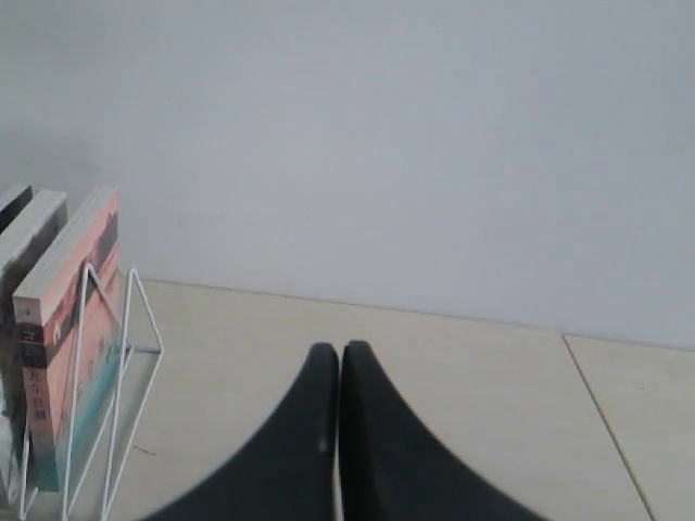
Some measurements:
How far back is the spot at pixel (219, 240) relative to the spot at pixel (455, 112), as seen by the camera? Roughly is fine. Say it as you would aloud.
ninety millimetres
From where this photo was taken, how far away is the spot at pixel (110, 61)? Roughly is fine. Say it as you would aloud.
five hundred twenty-seven millimetres
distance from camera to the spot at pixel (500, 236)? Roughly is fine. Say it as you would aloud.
six hundred thirty-nine millimetres
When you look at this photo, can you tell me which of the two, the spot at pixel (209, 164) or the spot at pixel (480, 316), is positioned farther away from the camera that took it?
the spot at pixel (480, 316)
